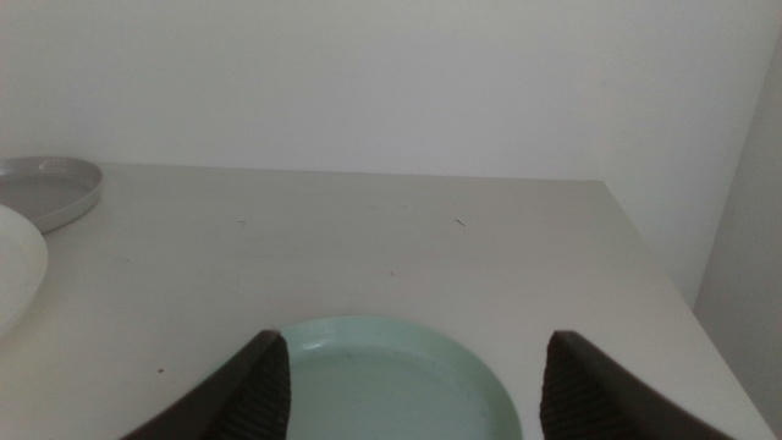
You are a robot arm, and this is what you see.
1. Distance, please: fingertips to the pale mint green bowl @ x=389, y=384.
232 millimeters.
